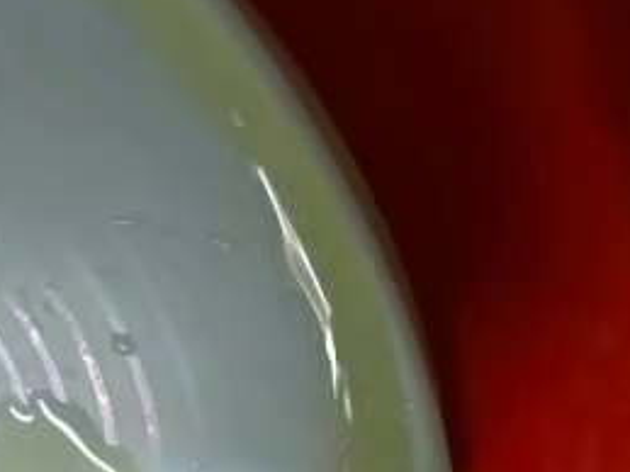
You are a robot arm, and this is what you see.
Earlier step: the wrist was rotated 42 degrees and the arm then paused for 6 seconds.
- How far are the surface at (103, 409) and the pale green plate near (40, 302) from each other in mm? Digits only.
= 17
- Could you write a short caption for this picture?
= A close-up of a shiny, pale grey-green dish against a deep red background.
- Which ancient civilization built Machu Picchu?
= Machu Picchu was built by the Inca.
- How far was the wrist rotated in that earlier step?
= The wrist was rotated 42 degrees.
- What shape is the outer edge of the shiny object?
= Its outer edge is a smooth curve.
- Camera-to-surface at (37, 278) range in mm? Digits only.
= 115
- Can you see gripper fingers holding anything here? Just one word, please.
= No
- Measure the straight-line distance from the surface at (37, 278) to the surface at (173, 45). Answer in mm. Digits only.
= 41
